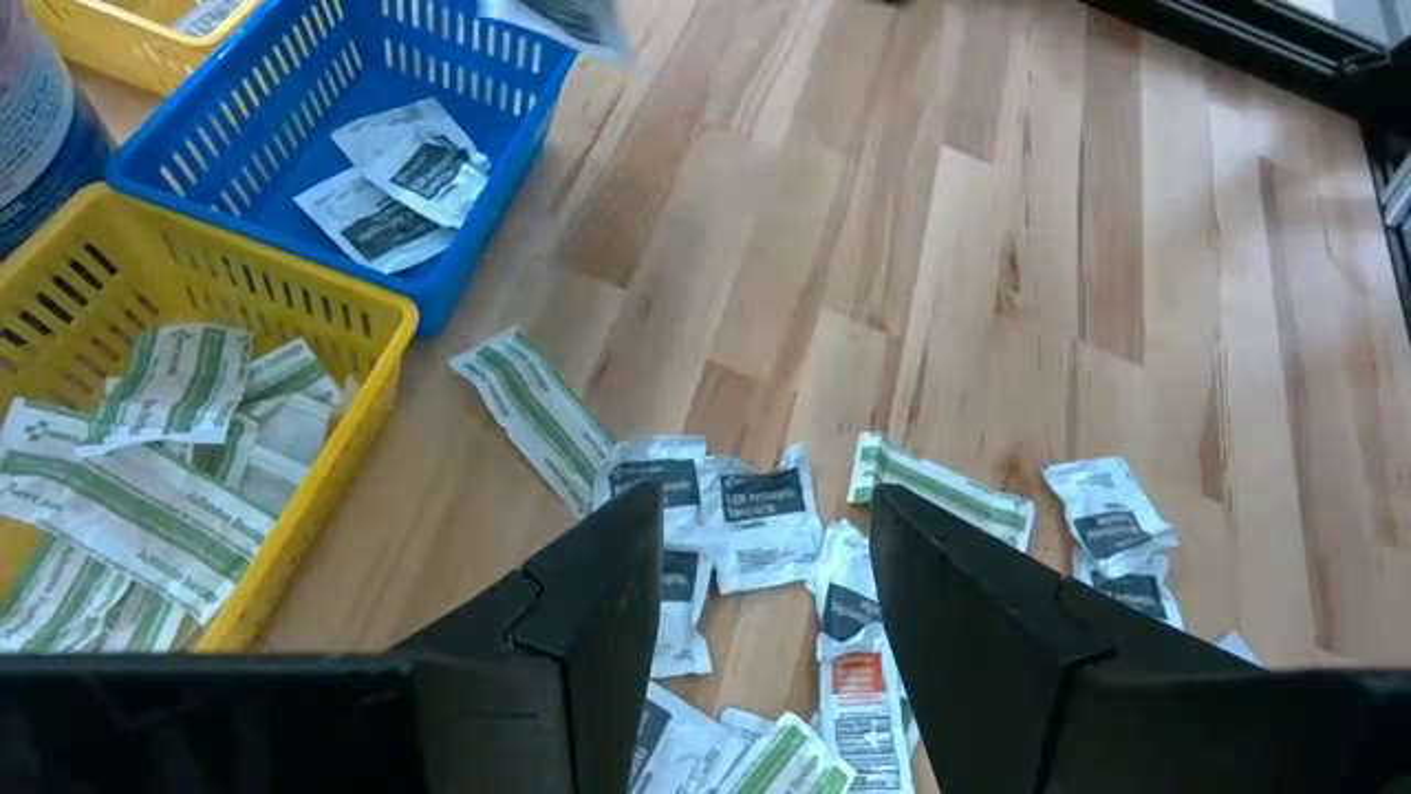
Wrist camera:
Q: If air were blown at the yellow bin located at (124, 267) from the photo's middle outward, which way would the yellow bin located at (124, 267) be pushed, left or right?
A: Left
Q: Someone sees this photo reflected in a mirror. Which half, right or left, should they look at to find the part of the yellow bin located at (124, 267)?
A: Right
